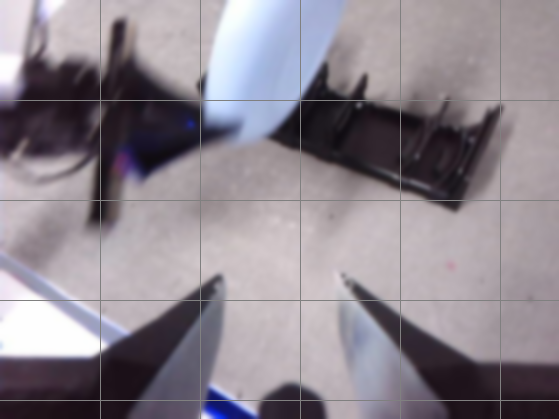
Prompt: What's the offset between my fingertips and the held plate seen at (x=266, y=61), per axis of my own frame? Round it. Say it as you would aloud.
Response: one centimetre left; seven centimetres up; twenty-two centimetres forward

